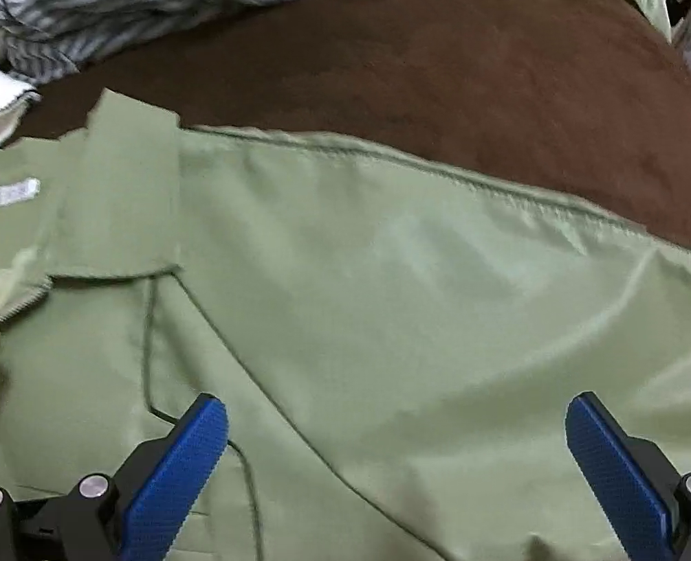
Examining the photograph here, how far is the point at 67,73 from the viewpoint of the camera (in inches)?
12.69

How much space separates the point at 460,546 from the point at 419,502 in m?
0.03

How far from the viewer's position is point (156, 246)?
211 mm

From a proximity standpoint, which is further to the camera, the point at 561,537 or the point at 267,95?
the point at 267,95

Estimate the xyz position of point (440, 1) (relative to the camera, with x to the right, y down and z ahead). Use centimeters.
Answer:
(9.5, -30.7, 38.2)

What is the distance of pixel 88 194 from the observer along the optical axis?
21.8 cm

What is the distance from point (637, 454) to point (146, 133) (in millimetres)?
286

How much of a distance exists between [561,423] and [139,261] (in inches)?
8.77

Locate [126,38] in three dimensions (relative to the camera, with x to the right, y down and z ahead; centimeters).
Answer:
(-22.5, -23.6, 32.9)

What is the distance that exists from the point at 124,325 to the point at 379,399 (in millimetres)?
133

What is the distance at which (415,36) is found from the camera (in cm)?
34.2

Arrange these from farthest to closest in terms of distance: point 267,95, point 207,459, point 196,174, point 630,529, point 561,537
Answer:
point 267,95, point 196,174, point 561,537, point 207,459, point 630,529

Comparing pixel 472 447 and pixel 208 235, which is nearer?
pixel 472 447

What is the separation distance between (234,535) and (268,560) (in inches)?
0.69

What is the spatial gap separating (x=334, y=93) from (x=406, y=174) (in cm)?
11.9

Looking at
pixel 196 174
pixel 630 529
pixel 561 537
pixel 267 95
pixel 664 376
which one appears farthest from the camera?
pixel 267 95

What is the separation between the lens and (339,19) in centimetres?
35.6

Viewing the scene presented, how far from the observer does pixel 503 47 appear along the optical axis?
339mm

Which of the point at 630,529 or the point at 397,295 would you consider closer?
the point at 630,529

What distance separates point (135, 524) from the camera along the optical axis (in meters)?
0.07

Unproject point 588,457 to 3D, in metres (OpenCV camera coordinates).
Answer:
(0.062, 0.047, 0.090)

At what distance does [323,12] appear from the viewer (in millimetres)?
363

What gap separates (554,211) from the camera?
0.21 m
